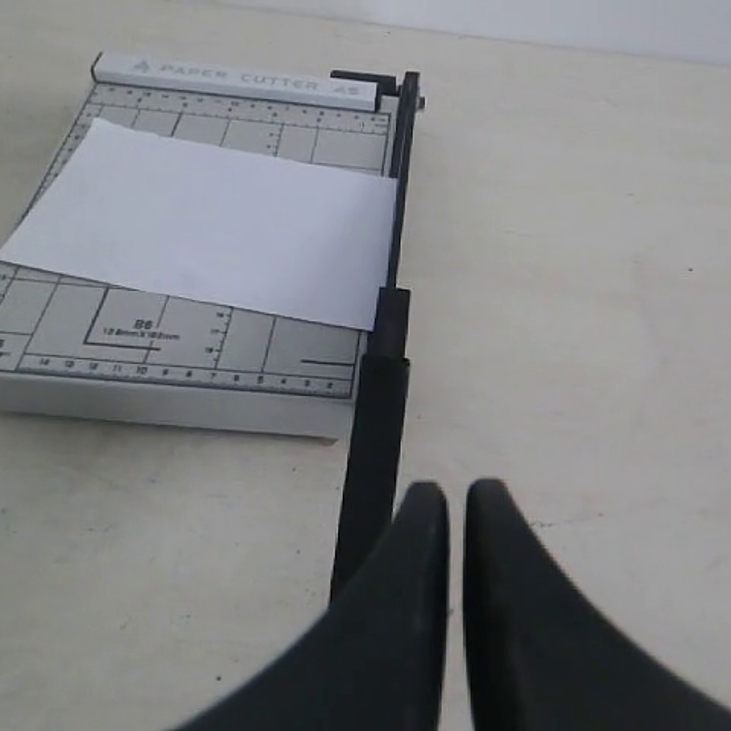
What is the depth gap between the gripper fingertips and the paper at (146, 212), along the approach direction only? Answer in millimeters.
282mm

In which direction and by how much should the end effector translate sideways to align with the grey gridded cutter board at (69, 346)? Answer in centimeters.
left 16.8cm

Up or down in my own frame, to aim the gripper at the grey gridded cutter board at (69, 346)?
down

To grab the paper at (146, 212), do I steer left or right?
left

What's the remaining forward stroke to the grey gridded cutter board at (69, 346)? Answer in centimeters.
20.8cm

